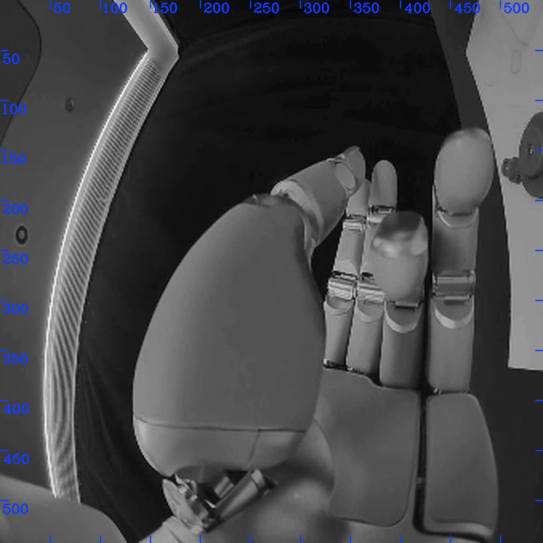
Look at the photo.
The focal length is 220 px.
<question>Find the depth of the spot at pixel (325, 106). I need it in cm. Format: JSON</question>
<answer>{"estimate_cm": 64.0}</answer>
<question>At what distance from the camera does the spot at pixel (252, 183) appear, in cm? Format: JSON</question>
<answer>{"estimate_cm": 68.7}</answer>
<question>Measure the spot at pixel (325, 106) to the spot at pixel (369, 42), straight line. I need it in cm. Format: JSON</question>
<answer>{"estimate_cm": 35.7}</answer>
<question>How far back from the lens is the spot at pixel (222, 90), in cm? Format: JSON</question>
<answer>{"estimate_cm": 85.0}</answer>
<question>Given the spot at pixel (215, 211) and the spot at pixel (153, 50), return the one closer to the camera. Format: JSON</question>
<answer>{"estimate": "spot at pixel (215, 211)"}</answer>
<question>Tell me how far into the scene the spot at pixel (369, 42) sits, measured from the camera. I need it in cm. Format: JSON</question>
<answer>{"estimate_cm": 62.3}</answer>
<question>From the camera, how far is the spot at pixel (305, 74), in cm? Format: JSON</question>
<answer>{"estimate_cm": 69.9}</answer>
